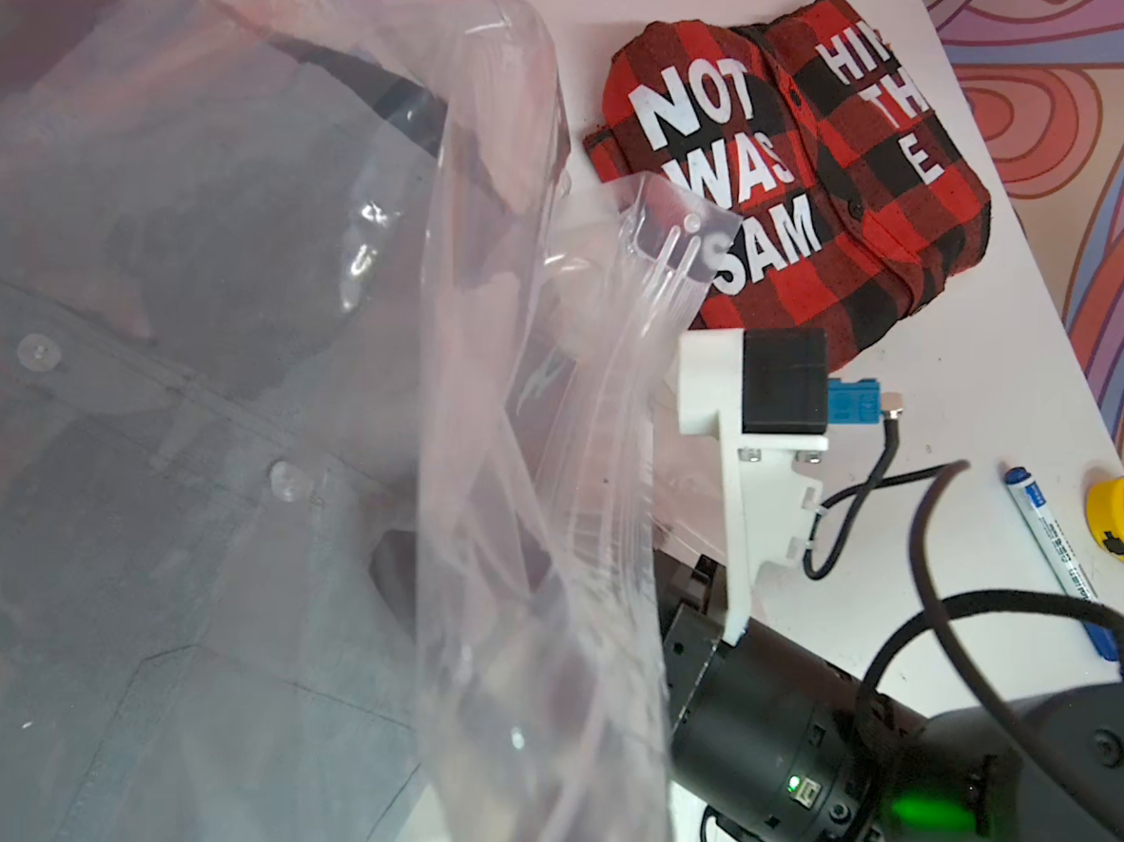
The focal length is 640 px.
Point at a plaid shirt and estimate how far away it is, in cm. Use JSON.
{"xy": [849, 177], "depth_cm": 47.0}
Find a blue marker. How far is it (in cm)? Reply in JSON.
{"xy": [1020, 482], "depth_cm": 46.6}
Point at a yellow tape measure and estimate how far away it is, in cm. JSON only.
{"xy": [1122, 506], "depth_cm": 48.7}
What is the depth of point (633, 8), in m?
0.460
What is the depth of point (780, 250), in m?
0.434
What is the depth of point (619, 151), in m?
0.412
